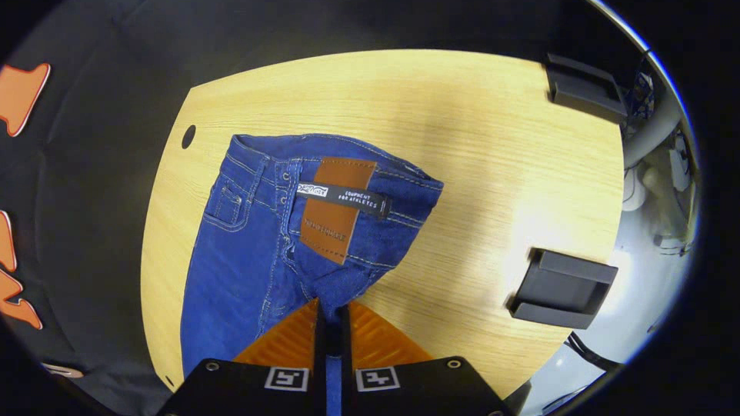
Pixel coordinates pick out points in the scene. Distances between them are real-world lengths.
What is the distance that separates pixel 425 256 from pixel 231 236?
0.690 ft

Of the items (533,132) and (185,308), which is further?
(185,308)

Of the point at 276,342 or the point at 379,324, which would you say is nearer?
the point at 276,342

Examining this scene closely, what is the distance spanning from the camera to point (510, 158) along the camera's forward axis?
171 mm

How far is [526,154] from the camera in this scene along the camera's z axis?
0.166 m

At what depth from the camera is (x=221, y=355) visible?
23.5cm

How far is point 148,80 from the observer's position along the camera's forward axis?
0.266 m

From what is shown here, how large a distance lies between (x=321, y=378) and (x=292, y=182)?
18.2 cm

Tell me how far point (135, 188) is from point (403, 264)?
0.538 meters

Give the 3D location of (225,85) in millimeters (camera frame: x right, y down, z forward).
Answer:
(-254, -255, 339)

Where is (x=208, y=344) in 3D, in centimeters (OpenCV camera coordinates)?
(-22.3, 23.4, 25.1)

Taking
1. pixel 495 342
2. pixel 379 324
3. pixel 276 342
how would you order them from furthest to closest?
pixel 495 342 > pixel 379 324 > pixel 276 342

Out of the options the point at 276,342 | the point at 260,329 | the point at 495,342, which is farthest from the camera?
the point at 260,329

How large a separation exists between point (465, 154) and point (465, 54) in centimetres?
12.8

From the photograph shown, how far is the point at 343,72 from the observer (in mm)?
240

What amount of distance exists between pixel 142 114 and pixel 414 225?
53.3cm

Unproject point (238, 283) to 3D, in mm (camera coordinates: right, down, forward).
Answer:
(-142, 98, 235)

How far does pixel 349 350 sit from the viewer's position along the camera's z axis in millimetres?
86

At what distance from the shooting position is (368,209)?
14.6cm

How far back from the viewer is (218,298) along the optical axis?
250mm

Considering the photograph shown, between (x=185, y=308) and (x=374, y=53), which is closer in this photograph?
(x=374, y=53)

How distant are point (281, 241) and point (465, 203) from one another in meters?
0.162

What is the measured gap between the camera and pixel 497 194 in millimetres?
172
